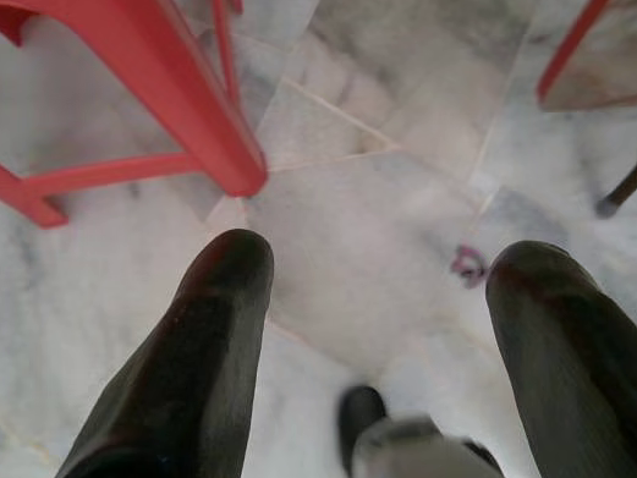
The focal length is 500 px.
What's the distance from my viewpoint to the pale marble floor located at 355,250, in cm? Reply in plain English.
The pale marble floor located at 355,250 has a depth from the camera of 69.7 centimeters.

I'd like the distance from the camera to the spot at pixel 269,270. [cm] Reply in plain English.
The depth of the spot at pixel 269,270 is 10.5 centimeters.

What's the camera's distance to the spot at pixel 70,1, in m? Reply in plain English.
The depth of the spot at pixel 70,1 is 0.350 meters.

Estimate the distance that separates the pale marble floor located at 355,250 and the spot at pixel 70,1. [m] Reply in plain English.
Measured in 3D, the distance from the pale marble floor located at 355,250 to the spot at pixel 70,1 is 0.448 meters.

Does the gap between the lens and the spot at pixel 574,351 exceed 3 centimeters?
Yes.

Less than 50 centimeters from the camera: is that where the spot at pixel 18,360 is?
No.

